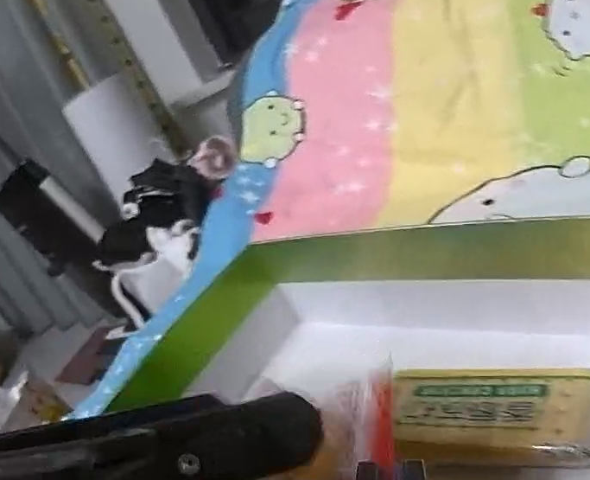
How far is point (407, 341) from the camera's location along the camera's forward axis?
30.2 centimetres

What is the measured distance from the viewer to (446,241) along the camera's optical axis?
256 millimetres

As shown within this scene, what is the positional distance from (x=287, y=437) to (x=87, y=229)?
4.267 ft

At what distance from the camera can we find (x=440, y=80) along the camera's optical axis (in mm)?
445

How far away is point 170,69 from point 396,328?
1148 mm

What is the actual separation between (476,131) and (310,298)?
206 mm

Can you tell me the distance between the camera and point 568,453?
0.167 metres

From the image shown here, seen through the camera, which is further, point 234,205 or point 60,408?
point 60,408

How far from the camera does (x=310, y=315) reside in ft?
1.187

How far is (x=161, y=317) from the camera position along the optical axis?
0.471 metres

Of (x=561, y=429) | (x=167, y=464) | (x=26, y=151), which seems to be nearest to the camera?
(x=167, y=464)

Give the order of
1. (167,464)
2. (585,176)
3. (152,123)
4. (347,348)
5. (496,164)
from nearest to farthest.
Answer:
(167,464), (347,348), (585,176), (496,164), (152,123)

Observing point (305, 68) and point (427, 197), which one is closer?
point (427, 197)

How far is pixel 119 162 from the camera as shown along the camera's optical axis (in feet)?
3.574

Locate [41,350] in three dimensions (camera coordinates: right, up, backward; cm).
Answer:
(-106.3, -40.2, -199.9)

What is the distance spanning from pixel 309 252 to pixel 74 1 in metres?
1.199

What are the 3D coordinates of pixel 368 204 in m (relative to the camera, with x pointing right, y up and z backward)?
(0.065, 0.032, -0.475)

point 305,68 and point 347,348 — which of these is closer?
point 347,348

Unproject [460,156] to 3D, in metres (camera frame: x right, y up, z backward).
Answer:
(0.137, 0.074, -0.435)

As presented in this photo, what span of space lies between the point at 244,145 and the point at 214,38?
842 mm

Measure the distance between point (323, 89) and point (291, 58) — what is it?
6.0 cm

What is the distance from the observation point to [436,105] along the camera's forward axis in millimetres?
448

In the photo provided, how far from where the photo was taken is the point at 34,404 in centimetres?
86.7
